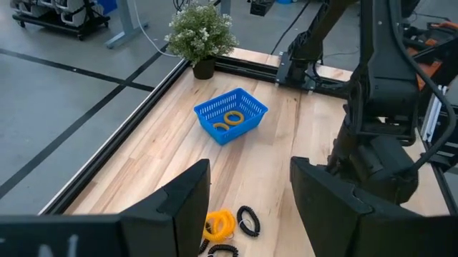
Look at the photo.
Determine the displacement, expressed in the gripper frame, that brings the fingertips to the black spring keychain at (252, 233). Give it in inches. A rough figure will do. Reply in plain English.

The hand-frame displacement from the fingertips to the black spring keychain at (252, 233) is 1 inch to the right, 10 inches down and 9 inches forward.

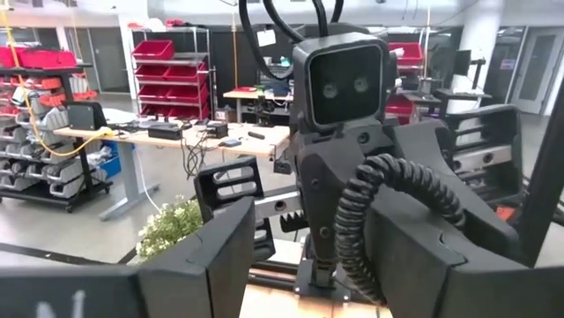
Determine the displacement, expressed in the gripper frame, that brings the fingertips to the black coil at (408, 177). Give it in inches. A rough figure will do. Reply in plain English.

The hand-frame displacement from the fingertips to the black coil at (408, 177) is 1 inch to the right, 1 inch up and 1 inch back.

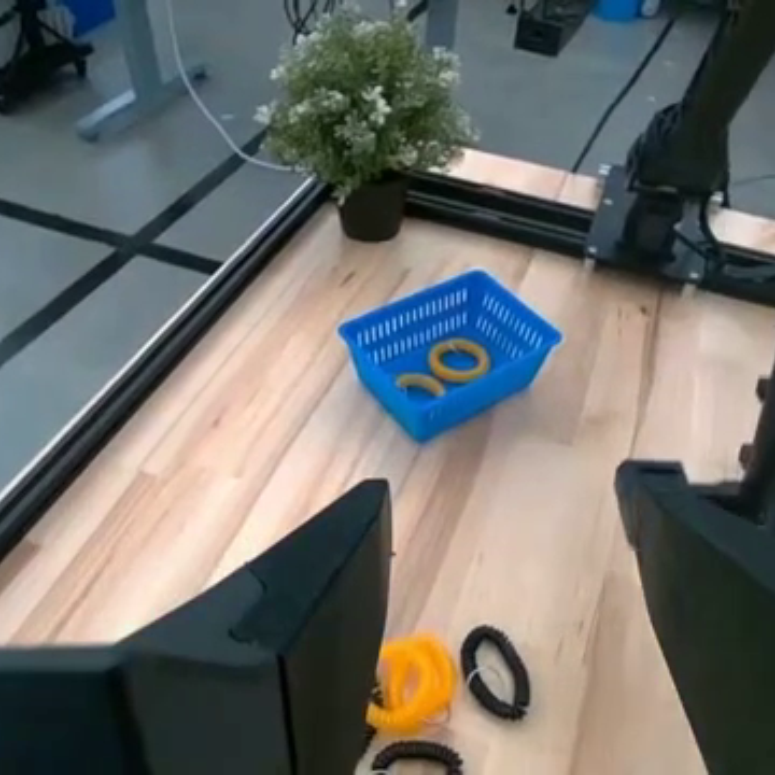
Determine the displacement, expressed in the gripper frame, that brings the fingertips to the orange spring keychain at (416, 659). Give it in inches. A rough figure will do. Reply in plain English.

The hand-frame displacement from the fingertips to the orange spring keychain at (416, 659) is 1 inch to the left, 10 inches down and 10 inches forward.

